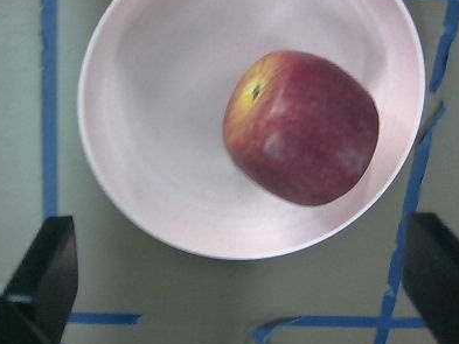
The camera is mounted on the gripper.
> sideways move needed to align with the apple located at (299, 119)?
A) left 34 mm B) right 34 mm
B
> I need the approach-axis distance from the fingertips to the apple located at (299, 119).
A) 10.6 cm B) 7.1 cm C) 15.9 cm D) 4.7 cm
A
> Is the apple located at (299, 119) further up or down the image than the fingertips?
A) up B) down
A
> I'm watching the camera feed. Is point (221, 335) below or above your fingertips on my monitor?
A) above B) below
B
